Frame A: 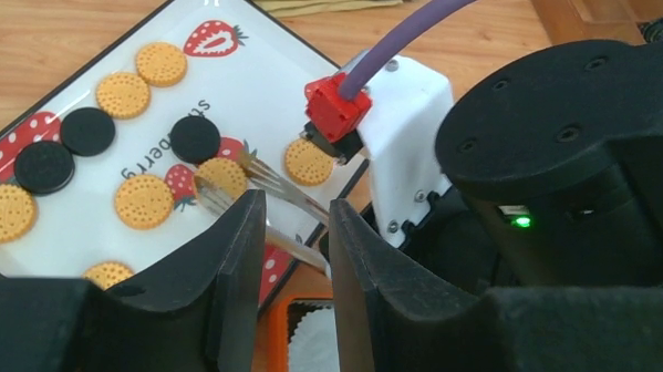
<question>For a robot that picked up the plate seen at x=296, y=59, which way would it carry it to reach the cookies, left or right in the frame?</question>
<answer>Left.</answer>
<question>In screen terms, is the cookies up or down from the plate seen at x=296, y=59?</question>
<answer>Down.</answer>
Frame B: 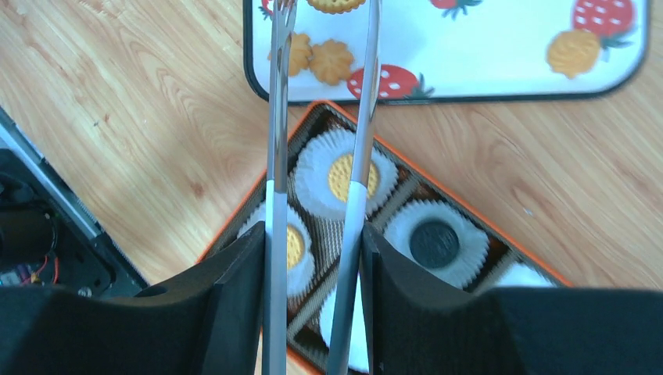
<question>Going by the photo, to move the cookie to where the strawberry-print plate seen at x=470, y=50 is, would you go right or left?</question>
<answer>Right.</answer>
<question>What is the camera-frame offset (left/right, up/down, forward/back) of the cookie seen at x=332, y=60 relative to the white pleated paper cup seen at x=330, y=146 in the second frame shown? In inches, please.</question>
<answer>0.1 inches to the right / 3.3 inches up / 0.1 inches forward.</answer>
